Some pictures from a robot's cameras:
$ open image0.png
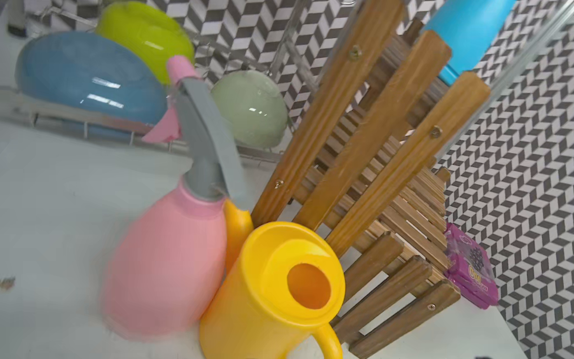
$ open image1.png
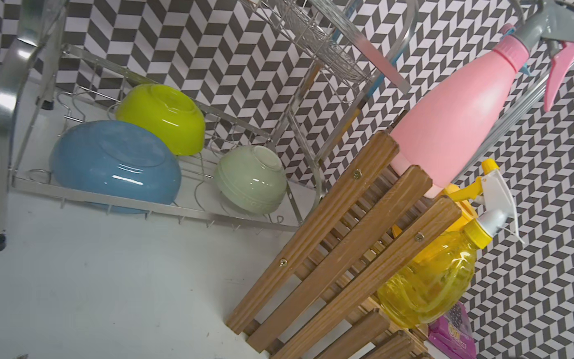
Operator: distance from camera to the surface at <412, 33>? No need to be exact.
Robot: 36 cm
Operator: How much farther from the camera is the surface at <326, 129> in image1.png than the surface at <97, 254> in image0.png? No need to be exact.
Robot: 37 cm
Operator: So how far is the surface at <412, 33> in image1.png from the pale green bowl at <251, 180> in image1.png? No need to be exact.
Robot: 30 cm
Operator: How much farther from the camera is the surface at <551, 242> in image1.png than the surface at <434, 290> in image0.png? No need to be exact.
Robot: 33 cm
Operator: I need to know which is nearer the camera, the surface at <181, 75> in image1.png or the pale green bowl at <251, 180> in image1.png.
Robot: the pale green bowl at <251, 180> in image1.png
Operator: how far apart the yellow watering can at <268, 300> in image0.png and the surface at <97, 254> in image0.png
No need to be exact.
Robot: 19 cm
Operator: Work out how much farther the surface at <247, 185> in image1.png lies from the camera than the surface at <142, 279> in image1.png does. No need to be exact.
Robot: 8 cm
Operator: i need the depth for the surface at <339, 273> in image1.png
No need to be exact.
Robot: 27 cm
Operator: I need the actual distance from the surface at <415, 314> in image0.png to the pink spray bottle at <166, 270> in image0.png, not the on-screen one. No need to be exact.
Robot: 24 cm
